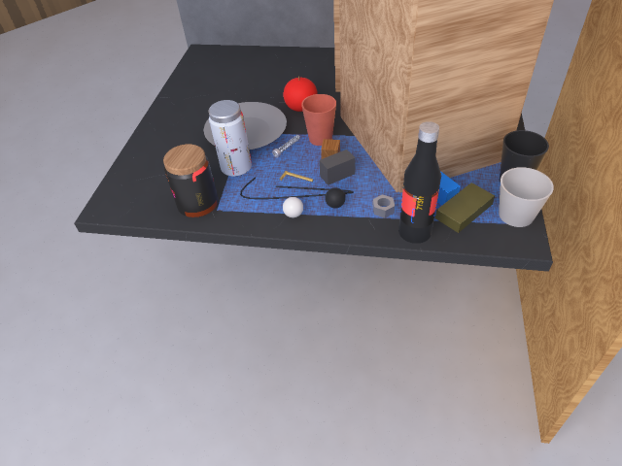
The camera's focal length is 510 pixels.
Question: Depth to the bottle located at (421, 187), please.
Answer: 82.5 cm

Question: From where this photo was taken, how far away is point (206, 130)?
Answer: 116.4 cm

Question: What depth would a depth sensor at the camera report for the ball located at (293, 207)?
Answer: 95.4 cm

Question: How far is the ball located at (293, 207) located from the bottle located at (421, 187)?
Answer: 25.0 cm

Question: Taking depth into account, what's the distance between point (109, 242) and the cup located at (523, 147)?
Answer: 156.4 cm

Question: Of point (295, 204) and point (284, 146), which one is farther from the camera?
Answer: Point (284, 146)

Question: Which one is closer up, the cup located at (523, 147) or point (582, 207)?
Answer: The cup located at (523, 147)

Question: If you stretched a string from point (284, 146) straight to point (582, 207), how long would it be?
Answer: 72.5 cm

